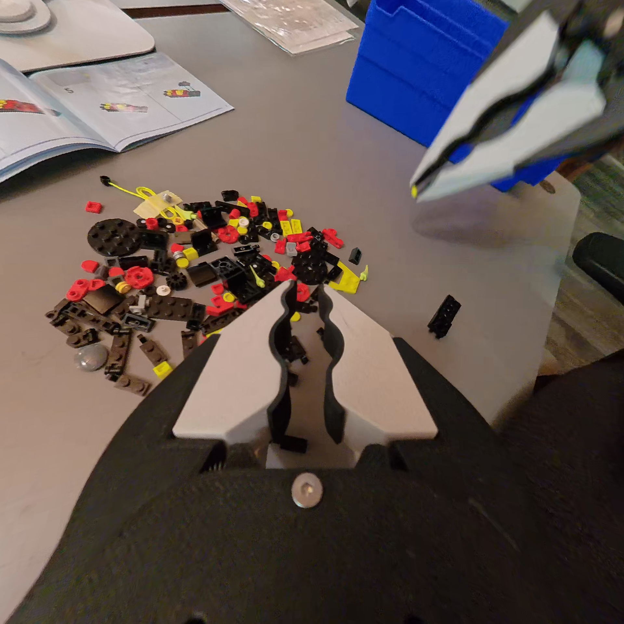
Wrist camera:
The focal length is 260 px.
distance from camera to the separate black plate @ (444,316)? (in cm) 24.0 centimetres or so.
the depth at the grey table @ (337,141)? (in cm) It's about 31.6 centimetres away.
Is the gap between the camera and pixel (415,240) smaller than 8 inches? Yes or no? No.
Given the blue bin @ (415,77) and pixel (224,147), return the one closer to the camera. Pixel (224,147) is nearer the lens.
